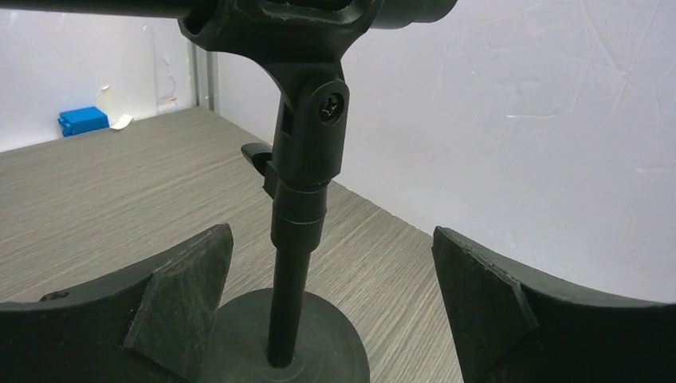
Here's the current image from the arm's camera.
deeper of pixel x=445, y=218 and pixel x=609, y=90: pixel x=445, y=218
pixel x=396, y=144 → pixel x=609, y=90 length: 0.19 meters
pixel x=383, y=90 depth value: 0.37 meters
